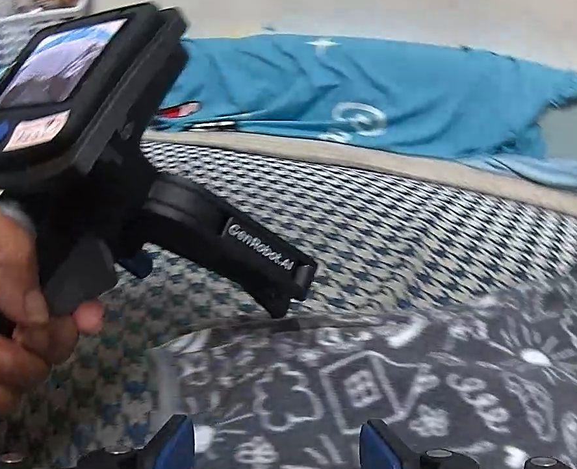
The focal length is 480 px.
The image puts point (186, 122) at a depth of 776 millimeters.
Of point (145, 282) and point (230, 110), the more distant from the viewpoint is point (230, 110).
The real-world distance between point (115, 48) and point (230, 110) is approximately 594 millimeters.
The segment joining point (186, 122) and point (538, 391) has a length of 697 millimeters.
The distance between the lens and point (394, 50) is 622 millimeters.
